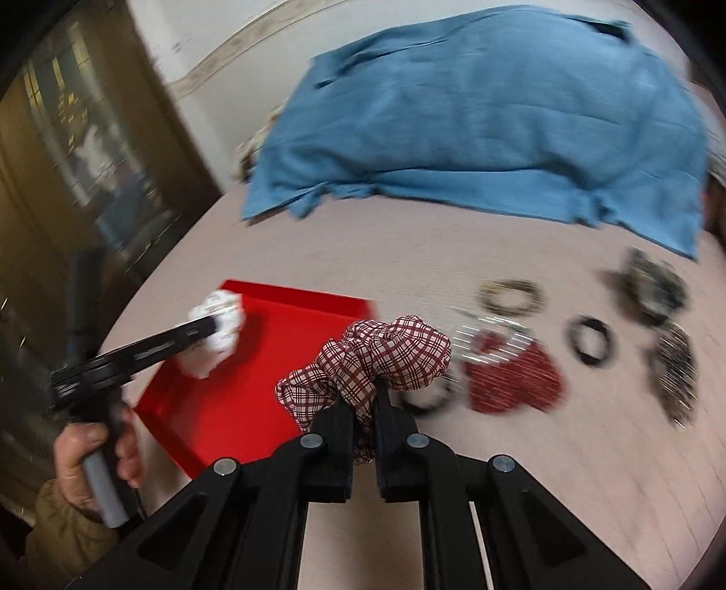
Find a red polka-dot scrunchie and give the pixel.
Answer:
(513, 381)

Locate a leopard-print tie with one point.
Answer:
[511, 297]

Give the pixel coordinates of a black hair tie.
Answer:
(590, 341)

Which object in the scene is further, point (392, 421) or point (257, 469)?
point (392, 421)

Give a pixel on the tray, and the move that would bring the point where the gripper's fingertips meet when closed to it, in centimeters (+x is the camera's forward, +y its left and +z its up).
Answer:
[245, 400], offset (13.9, 12.0, -5.5)

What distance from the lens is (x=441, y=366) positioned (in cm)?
13.5

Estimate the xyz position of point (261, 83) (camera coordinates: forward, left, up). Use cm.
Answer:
(68.1, 33.9, 80.5)

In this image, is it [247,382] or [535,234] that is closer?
[247,382]

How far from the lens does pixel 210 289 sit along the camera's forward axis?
0.439 m

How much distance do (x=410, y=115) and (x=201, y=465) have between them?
1.847ft

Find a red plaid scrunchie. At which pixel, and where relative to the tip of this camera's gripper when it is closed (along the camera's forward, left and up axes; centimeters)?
(381, 356), offset (0.5, -1.0, 1.5)

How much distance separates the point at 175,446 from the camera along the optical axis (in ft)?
0.781

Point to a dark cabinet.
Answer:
(68,159)

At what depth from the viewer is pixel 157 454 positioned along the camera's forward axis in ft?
0.802

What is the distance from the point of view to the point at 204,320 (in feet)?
0.783

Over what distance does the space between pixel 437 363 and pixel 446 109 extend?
411 millimetres

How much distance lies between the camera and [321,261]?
0.396 m

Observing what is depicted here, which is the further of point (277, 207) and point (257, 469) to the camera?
point (277, 207)

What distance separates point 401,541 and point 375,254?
330 millimetres

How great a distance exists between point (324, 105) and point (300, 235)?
36.1 cm

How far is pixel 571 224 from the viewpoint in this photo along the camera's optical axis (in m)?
0.302

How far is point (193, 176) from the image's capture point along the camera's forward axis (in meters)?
0.953

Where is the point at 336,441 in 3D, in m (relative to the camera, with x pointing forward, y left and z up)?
(0.081, 0.007, -0.040)
